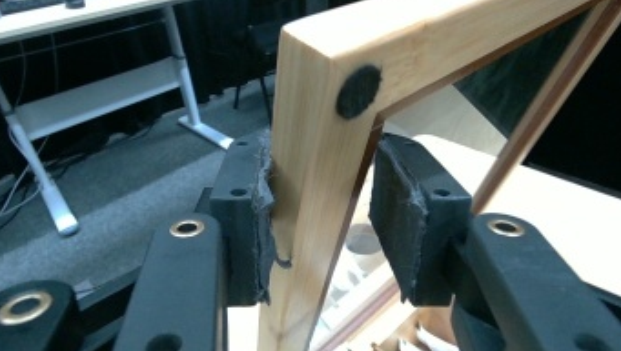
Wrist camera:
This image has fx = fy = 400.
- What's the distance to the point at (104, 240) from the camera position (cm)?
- 142.0 centimetres.
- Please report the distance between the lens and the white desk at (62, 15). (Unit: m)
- 1.204 metres.
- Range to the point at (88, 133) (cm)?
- 195.2 centimetres.
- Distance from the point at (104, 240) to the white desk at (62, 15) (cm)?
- 78.1 centimetres.
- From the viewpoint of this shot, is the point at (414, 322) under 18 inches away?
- Yep.
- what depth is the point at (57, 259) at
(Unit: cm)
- 135.6 centimetres.
